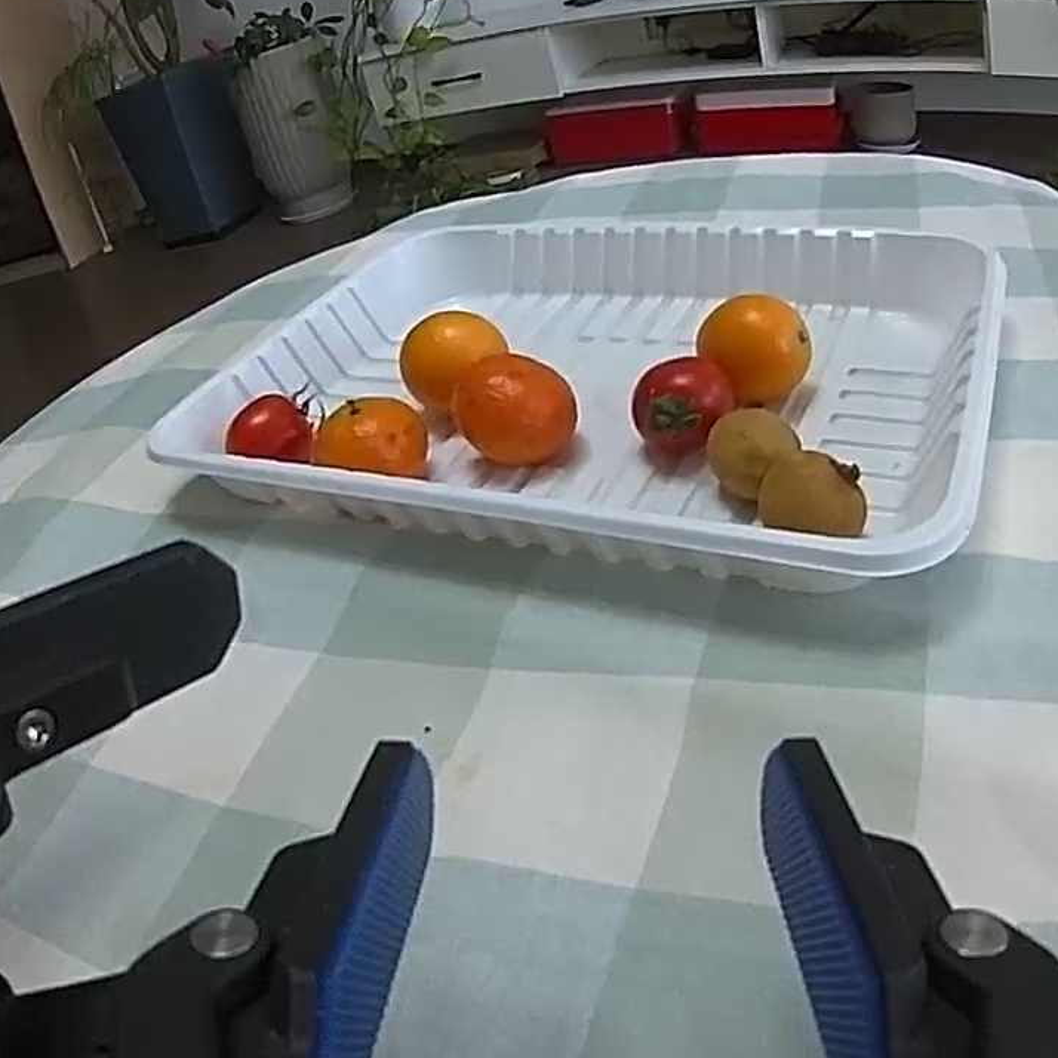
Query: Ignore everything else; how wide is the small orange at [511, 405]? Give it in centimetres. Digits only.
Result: 4.0
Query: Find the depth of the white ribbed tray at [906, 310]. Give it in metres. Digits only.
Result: 0.336
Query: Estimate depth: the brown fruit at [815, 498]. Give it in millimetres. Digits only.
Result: 225
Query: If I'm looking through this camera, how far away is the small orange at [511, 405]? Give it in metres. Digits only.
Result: 0.279
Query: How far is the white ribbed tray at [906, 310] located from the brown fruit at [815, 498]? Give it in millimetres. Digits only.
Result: 152
